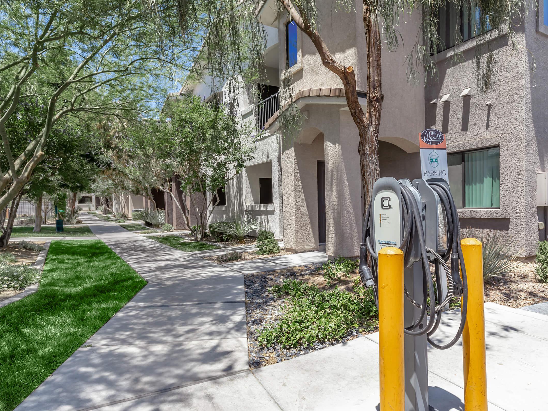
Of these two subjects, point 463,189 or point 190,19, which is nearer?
point 190,19

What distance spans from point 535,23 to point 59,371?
34.2ft

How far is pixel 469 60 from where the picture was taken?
8293 millimetres

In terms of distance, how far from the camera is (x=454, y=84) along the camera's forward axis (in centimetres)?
864

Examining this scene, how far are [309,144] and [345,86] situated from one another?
4.18 m

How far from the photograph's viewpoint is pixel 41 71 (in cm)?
904

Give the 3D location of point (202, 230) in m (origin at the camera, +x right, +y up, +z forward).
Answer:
(-2.85, -0.98, 14.20)

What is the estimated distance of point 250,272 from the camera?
25.3 ft

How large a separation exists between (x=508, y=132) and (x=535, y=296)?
373cm

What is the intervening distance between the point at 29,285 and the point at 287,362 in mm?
6098

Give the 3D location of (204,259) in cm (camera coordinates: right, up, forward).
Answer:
(-192, -150, 977)

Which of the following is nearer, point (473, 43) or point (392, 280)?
point (392, 280)

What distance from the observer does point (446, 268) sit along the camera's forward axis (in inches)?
94.4

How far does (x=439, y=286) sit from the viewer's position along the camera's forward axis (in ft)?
8.56

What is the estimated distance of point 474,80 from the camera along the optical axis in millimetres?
8212

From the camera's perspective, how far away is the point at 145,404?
292 cm

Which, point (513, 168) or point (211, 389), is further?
point (513, 168)

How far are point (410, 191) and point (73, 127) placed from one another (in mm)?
12340

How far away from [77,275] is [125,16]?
5.43 m

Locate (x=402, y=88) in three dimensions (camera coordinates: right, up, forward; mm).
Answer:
(3294, 2979, 8861)

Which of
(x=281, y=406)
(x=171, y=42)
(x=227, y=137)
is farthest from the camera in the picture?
(x=227, y=137)

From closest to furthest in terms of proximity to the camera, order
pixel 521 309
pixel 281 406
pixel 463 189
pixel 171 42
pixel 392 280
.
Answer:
pixel 392 280, pixel 281 406, pixel 521 309, pixel 171 42, pixel 463 189

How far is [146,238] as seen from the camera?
55.5ft
